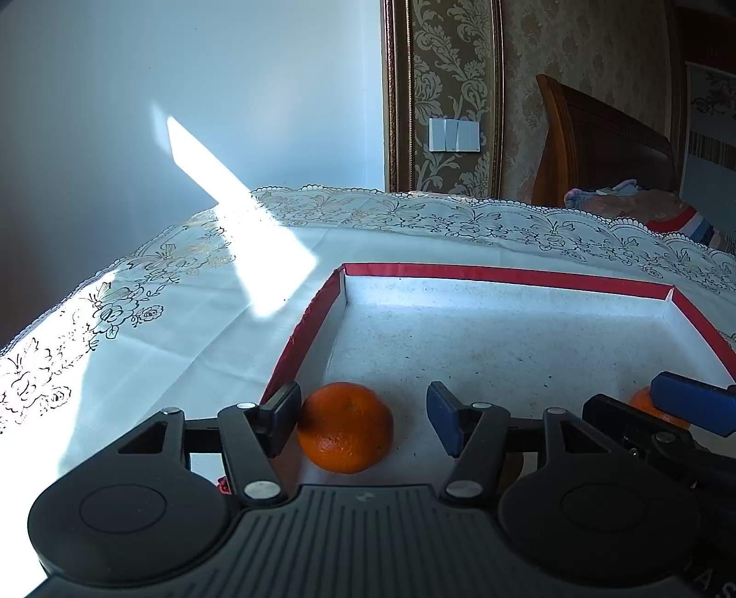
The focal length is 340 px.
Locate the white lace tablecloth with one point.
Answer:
(161, 322)

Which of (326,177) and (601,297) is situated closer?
(601,297)

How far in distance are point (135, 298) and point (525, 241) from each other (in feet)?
1.48

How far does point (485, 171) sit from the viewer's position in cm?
91.2

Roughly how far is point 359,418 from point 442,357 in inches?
3.82

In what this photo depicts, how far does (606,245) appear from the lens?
0.40m

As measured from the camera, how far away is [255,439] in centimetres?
8.4

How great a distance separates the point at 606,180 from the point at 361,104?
108.0cm

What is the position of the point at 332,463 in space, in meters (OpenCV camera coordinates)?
(-0.013, 0.065, 0.131)

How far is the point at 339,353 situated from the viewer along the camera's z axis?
221 mm

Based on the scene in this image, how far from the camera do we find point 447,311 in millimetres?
257

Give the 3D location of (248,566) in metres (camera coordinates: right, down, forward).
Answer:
(-0.017, 0.039, 0.038)

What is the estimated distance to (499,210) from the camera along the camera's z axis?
1.648 feet

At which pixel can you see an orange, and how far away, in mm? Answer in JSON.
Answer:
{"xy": [345, 428], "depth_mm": 133}

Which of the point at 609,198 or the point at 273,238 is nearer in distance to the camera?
the point at 273,238

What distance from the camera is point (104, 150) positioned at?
1.772 ft

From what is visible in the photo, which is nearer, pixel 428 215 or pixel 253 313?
pixel 253 313

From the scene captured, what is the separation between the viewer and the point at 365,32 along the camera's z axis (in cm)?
62.7

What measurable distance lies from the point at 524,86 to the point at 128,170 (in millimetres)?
1185
